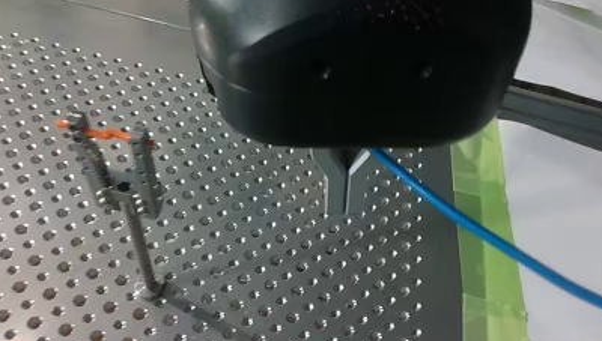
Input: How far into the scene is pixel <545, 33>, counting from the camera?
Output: 600 mm
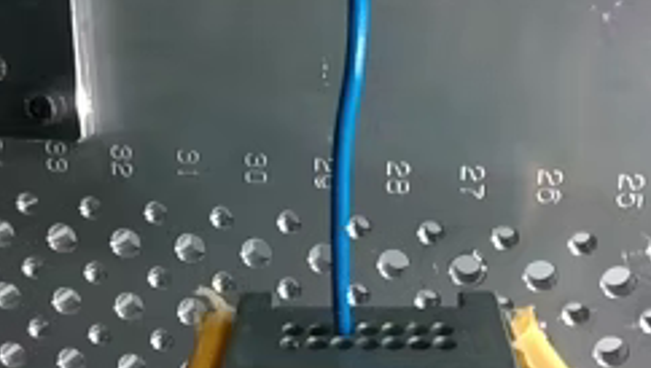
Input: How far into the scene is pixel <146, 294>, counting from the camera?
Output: 243 mm
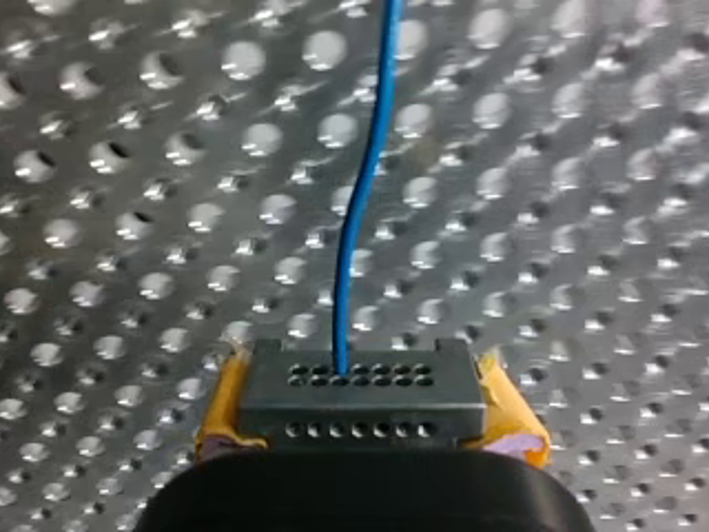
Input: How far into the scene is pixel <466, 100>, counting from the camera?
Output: 171 mm
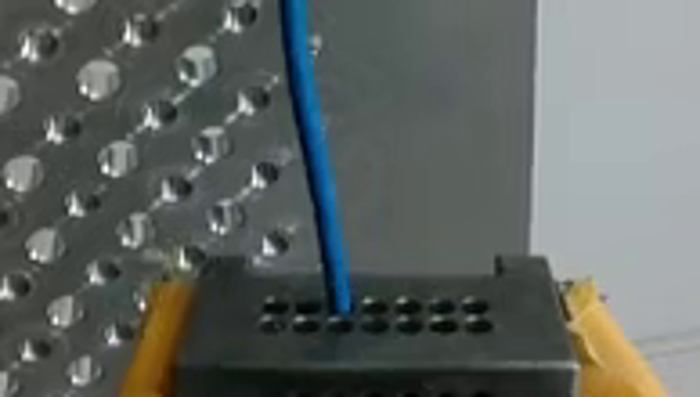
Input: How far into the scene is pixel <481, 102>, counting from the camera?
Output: 239 mm
